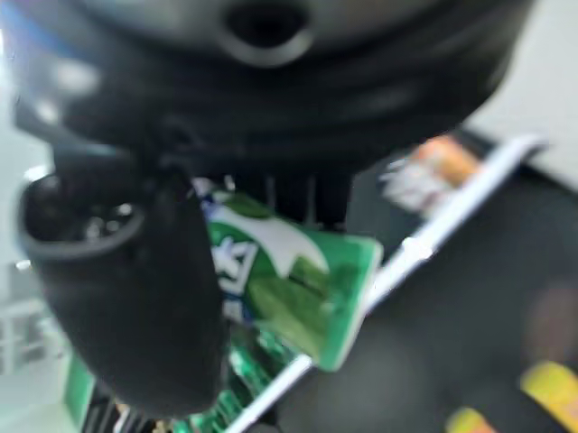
how about point (245, 211), is it farther than 17cm from the camera
no
In three-dimensional space, how far apart are point (309, 184) and point (135, 334)? Reply in plain English.
About 7.2cm apart.
Point (199, 271) vs point (354, 290), which is nearer the lens? Reply in plain English.
Point (199, 271) is the nearer one.
From this vantage point, how far off is point (135, 334)? Reply in plain English.
It's 6.4cm away.
Out of point (309, 184) and point (123, 142), which one is the farther away? Reply in plain English.
Point (309, 184), I'd say.
What's the camera's distance to point (136, 397)? Reply in plain English.
The camera is 7.3cm from point (136, 397).
How far apart, point to point, are point (354, 290) and point (136, 397)? Reply in plain English.
They're about 7.2cm apart.
